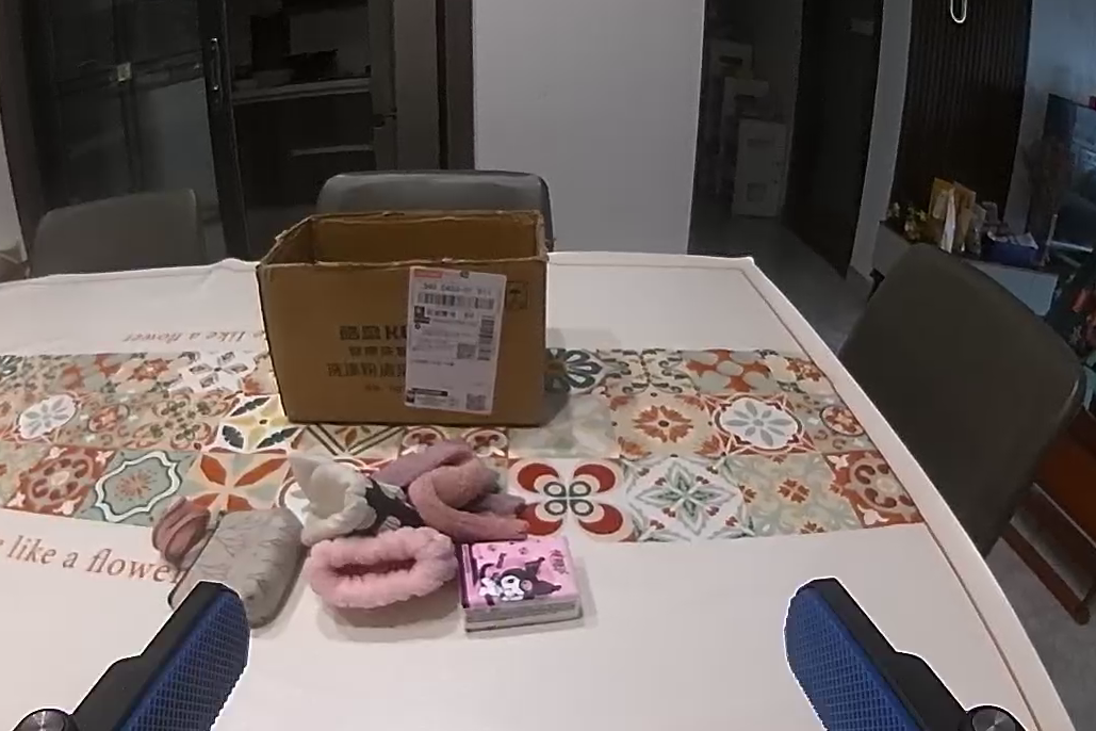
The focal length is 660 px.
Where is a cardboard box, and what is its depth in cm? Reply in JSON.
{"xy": [337, 277], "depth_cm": 49.1}
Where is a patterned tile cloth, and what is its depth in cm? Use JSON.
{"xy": [663, 445], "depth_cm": 54.1}
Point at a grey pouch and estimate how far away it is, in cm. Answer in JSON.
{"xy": [254, 551], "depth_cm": 39.4}
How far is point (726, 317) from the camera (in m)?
0.763
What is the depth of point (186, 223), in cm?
96.3
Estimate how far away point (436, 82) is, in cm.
162.8
